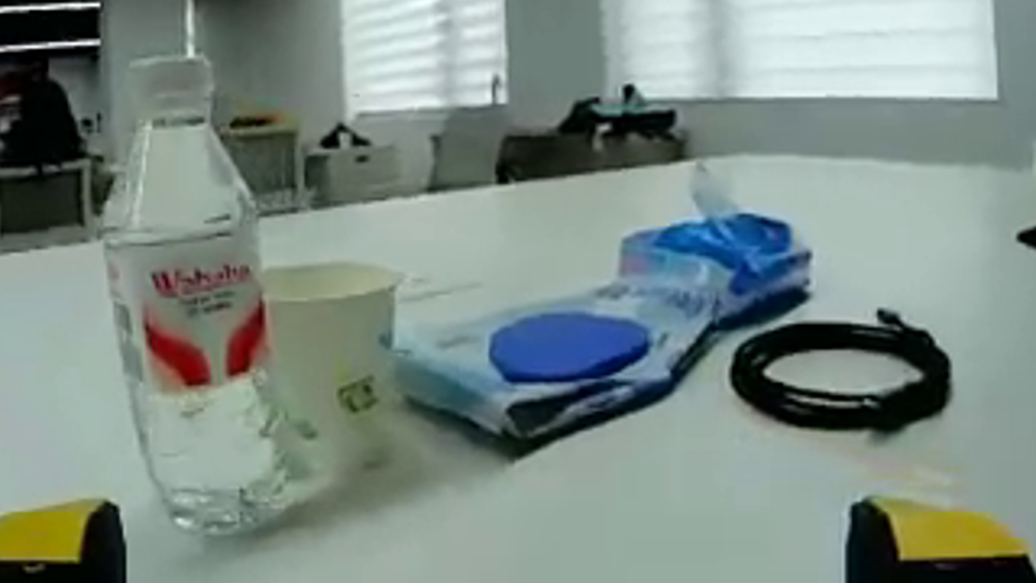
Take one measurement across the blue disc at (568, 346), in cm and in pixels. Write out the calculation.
True span ≈ 9.6 cm
Endpoints: (490, 346), (649, 346)
Span in pixels = 649 − 490 = 159 px
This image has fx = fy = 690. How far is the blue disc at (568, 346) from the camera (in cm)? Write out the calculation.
Depth = focal length × true span / span in pixels = 690 × 9.6 / 159 = 41.7 cm
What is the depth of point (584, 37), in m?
3.02
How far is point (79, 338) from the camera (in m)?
0.47
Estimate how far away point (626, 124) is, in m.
2.52
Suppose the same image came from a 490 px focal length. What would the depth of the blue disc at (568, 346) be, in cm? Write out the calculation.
Depth = focal length × true span / span in pixels = 490 × 9.6 / 159 = 29.6 cm
